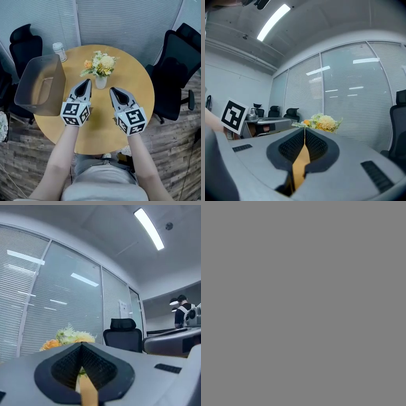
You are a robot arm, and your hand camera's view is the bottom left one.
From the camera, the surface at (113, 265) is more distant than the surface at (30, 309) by 142 centimetres.
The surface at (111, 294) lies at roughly 163 centimetres from the camera.
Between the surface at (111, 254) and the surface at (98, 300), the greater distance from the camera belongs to the surface at (111, 254).
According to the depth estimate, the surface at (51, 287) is 81 centimetres from the camera.
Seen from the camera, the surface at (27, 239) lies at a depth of 63 centimetres.
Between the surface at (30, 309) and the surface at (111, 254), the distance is 236 centimetres.
